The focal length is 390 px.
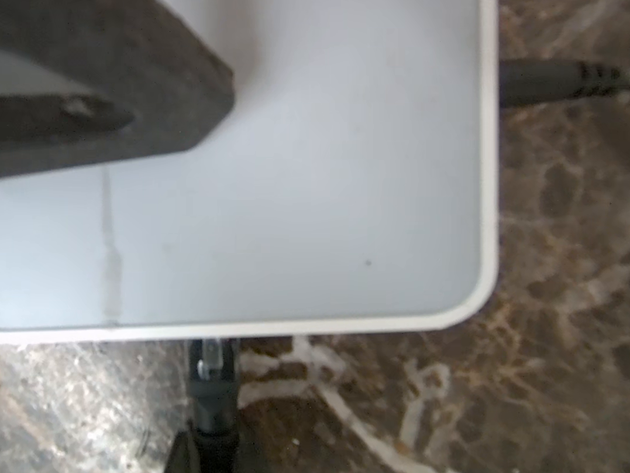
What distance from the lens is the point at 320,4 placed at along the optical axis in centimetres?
7.0

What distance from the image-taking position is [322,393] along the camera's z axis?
9.9cm

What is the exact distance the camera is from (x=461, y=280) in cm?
8.0

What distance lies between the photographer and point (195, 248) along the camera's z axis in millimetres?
70

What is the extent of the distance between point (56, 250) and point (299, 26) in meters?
0.059

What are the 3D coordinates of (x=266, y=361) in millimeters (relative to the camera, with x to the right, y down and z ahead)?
(-12, 28, 96)

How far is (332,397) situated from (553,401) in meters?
0.050

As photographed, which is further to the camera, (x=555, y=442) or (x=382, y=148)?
(x=555, y=442)

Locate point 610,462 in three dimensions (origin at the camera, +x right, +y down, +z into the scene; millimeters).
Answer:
(65, 49, 112)

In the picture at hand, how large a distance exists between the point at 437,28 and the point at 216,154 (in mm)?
43

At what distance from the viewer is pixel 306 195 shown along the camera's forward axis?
74 mm

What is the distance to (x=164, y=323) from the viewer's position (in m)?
0.071

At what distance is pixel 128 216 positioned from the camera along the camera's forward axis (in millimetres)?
67

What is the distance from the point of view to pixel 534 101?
91mm

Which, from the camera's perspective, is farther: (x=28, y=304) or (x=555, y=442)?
(x=555, y=442)

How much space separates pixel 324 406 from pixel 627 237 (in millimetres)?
75

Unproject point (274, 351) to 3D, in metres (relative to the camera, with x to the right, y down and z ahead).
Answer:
(-0.011, 0.026, 0.096)

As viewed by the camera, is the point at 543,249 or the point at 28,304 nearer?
the point at 28,304

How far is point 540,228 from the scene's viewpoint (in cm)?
10.3

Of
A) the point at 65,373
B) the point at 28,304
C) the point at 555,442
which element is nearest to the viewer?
the point at 28,304

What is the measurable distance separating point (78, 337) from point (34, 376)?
3.5cm

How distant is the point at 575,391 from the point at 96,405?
0.372ft

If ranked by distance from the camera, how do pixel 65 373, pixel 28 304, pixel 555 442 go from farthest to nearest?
pixel 555 442 > pixel 65 373 > pixel 28 304
